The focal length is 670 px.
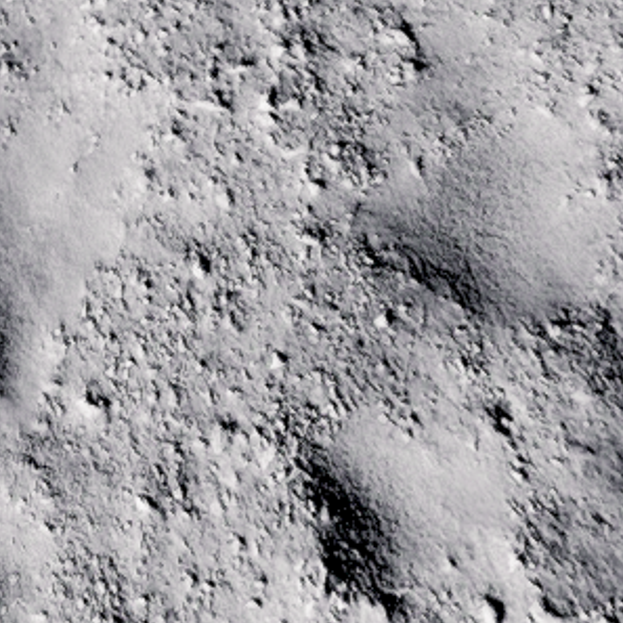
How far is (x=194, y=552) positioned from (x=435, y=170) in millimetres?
1994

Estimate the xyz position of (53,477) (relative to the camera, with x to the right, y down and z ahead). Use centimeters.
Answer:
(-123, 80, 338)

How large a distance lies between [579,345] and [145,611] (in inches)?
85.8

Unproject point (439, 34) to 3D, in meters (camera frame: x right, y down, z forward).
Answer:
(0.62, -1.32, 3.14)

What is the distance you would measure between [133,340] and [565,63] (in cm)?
240

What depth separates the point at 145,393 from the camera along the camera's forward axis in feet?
10.7

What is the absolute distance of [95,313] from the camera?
349cm

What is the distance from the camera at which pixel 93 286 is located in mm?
3539

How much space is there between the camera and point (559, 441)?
8.35ft

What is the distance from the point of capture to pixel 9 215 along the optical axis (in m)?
3.89

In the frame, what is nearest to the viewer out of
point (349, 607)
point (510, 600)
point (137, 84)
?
point (510, 600)

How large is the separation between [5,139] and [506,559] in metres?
3.50

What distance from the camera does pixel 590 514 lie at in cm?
245

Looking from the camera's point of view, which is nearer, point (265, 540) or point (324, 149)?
point (265, 540)

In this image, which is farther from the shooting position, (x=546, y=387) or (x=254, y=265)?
(x=254, y=265)

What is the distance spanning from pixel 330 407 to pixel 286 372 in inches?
10.4

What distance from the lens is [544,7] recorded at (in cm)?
298

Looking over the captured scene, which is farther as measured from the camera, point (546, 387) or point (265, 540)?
point (265, 540)

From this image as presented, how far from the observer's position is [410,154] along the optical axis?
305 centimetres

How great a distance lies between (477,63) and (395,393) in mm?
1563

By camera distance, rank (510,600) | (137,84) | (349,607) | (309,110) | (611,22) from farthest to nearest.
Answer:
(137,84) → (309,110) → (611,22) → (349,607) → (510,600)

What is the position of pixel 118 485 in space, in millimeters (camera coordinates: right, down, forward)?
(-882, 806, 3222)

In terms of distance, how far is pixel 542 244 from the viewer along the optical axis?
2.74m
